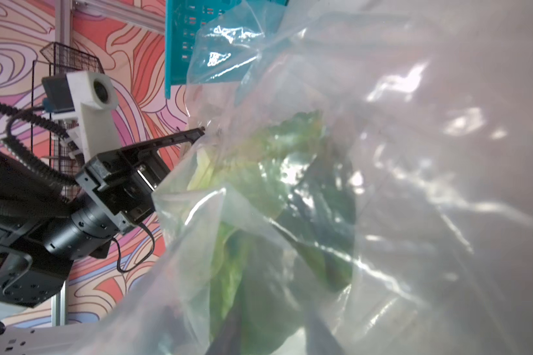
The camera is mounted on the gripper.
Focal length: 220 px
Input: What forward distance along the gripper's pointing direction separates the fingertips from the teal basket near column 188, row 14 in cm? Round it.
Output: 16 cm
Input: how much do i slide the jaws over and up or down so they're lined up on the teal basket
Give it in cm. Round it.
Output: Left 7 cm, up 13 cm
